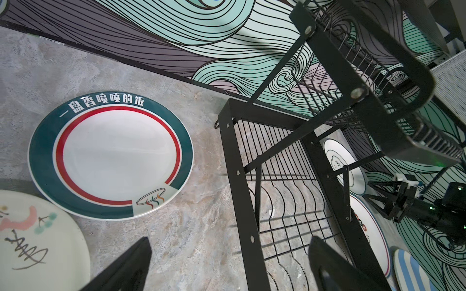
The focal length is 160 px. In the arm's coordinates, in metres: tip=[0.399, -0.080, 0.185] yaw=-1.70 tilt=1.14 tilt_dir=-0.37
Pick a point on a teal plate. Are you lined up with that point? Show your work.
Teal plate: at (110, 161)
Spot straight below the gripper: (171, 259)
Error right in the picture ≈ -0.110 m
Error up in the picture ≈ 0.110 m
Picture right, in the arm's axes = (cos(yaw), sin(yaw)) = (cos(-1.70), sin(-1.70)) = (-0.129, -0.992)
Picture up, in the arm's axes = (-sin(yaw), cos(yaw)) = (0.992, -0.129)
Move = error right * picture right + error up * picture up = -0.110 * (-0.129, -0.992) + 0.110 * (0.992, -0.129) = (0.123, 0.095) m
Target = tip + move = (0.399, -0.080) + (0.123, 0.095) = (0.522, 0.015) m
Distance to move = sqrt(0.123^2 + 0.095^2) = 0.155 m
Lined up (within 0.02 m)? 0.155 >= 0.02, so no
